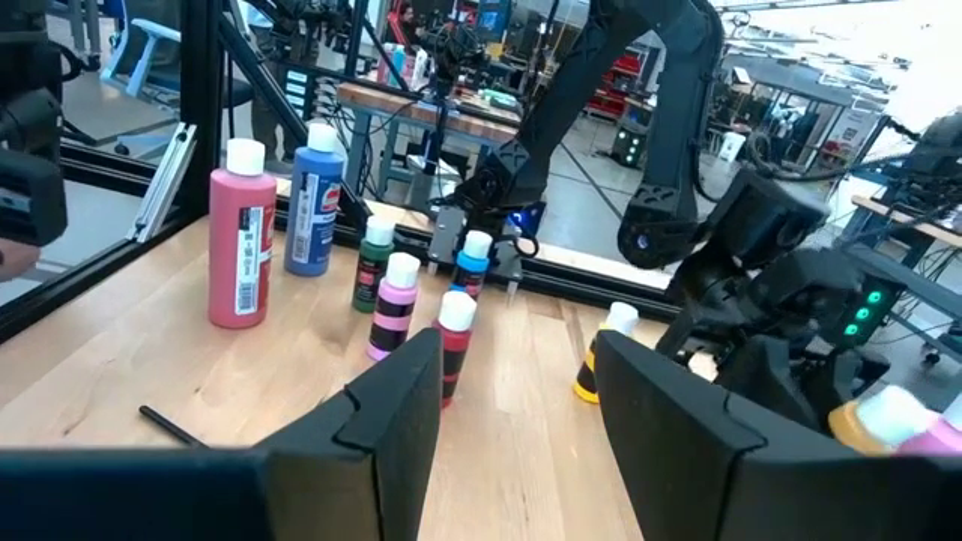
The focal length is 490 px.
> Which is farther from the fingertips of the gripper in this image, the pink bottle at column 242, row 187 or the white cap at column 459, row 307?
the pink bottle
> Where the white-capped yellow bottle at column 623, row 314 currently is, that's where the pink bottle at column 242, row 187 should go; what's the move in the camera's left/right, up/down and forward/back directions? [centimetres]
right: 31.5 cm, down: 10.6 cm, forward: 6.2 cm
